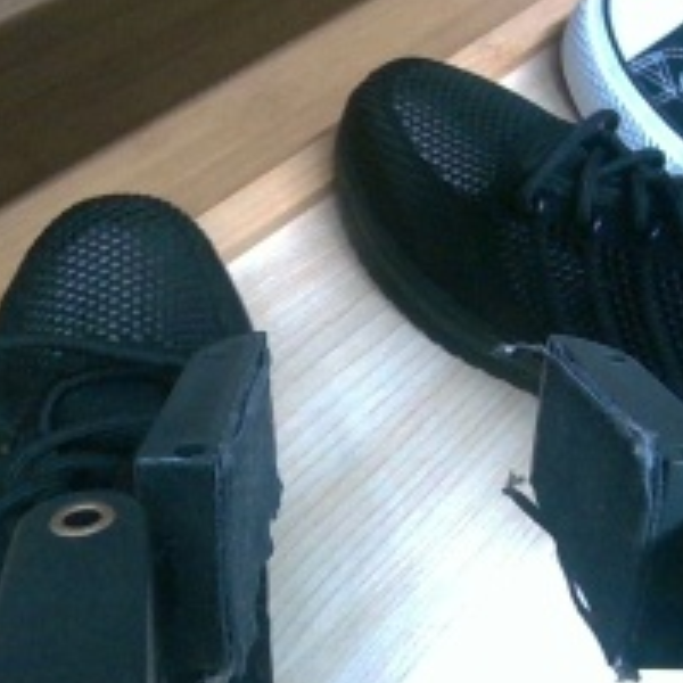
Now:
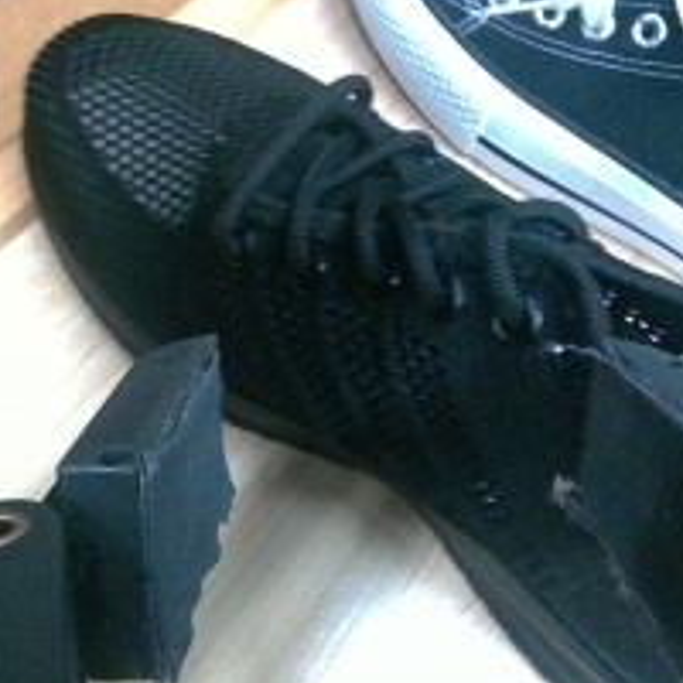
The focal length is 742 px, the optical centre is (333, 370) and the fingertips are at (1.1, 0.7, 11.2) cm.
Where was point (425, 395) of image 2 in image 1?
[671, 307]
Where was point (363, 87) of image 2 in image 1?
[610, 120]
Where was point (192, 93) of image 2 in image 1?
[486, 113]
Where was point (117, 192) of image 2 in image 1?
[428, 172]
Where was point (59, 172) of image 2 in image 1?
[380, 156]
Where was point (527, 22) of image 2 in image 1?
out of view
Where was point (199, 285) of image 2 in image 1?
[483, 238]
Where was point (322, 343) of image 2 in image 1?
[590, 275]
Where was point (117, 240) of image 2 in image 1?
[419, 206]
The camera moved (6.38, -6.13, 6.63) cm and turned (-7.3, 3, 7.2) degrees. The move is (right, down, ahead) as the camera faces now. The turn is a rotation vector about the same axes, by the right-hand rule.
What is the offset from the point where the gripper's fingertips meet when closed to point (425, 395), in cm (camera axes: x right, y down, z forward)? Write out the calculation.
Same point in image 1: (671, 307)
Lens distortion: small
With the camera's turn undone = (671, 307) rotated by (7.3, -3, -7.2) degrees = (616, 173)
Parallax in y = 173 − 395 = -222 px
Pixels from centre = 173 − 370 = -197 px
Depth = (focal length × move down − pixels from centre × move ahead) ÷ parallax = (742 × (-6.13) − (-197) × 6.63) ÷ (-222) = (-4548.46 − (-1306.11)) ÷ (-222) = -3242.35 ÷ (-222) = 14.6 cm
Right of the camera = (x − centre x) × depth ÷ focal length = (425 − 333) × 14.6 ÷ 742 = 1.8 cm
Down from the camera = (y − centre y) × depth ÷ focal length = (395 − 370) × 14.6 ÷ 742 = 0.5 cm
Offset = (right, down, depth) − fingertips = (1.8, 0.5, 14.6) − (1.1, 0.7, 11.2) = (0.7, -0.2, 3.4) cm
Would closing now pinch that exact spot? no
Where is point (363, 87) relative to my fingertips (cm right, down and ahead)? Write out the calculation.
Same point in image 1: (610, 120)
Lens distortion: small
With the camera's turn undone = (610, 120) rotated by (7.3, -3, -7.2) degrees = (540, -17)
Parallax in x = 540 − 363 = 177 px
Pixels from centre = 540 − 333 = 207 px
Depth = (focal length × move right − pixels from centre × move ahead) ÷ parallax = (742 × 6.38 − 207 × 6.63) ÷ 177 = (4733.96 − 1372.41) ÷ 177 = 3361.55 ÷ 177 = 19.0 cm
Right of the camera = (x − centre x) × depth ÷ focal length = (363 − 333) × 19.0 ÷ 742 = 0.8 cm
Down from the camera = (y − centre y) × depth ÷ focal length = (87 − 370) × 19.0 ÷ 742 = -7.2 cm
Offset = (right, down, depth) − fingertips = (0.8, -7.2, 19.0) − (1.1, 0.7, 11.2) = (-0.3, -7.9, 7.8) cm
Would closing now pinch that exact spot? no
